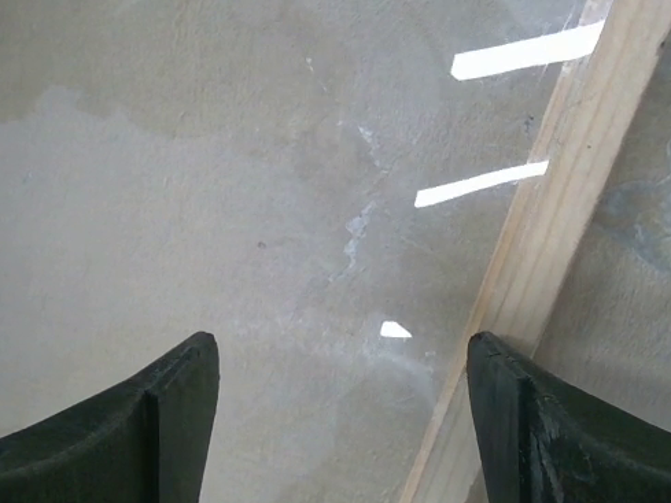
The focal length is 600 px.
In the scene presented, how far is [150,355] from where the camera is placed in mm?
236

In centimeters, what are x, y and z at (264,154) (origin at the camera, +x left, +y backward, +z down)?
(2.3, -19.4, -3.1)

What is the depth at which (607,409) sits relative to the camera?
9.3 centimetres

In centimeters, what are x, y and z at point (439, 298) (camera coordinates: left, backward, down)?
(-3.1, -17.5, 1.4)

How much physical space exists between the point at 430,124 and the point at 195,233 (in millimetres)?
94

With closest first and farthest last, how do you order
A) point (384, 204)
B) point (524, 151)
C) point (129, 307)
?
point (524, 151) < point (384, 204) < point (129, 307)

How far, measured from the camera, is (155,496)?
0.323 feet

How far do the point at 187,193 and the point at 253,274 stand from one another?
37 mm

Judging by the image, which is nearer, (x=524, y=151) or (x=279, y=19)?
(x=524, y=151)

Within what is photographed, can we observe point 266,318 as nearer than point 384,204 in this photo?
No

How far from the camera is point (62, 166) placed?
0.781ft

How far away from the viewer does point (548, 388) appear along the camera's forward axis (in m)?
0.102

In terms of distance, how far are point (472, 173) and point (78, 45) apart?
0.501ft

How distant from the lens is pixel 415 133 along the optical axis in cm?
16.9

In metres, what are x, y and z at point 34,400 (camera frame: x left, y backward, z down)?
(0.142, -0.279, 0.071)

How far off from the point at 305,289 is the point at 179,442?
0.295 ft

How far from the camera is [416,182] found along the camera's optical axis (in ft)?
0.563

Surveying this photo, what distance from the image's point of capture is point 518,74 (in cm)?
15.3

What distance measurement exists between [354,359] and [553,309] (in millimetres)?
67

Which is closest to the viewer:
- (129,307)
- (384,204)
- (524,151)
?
(524,151)

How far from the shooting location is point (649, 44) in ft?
0.423

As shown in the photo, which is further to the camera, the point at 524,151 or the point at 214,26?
the point at 214,26

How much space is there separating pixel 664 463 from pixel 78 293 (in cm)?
23.2
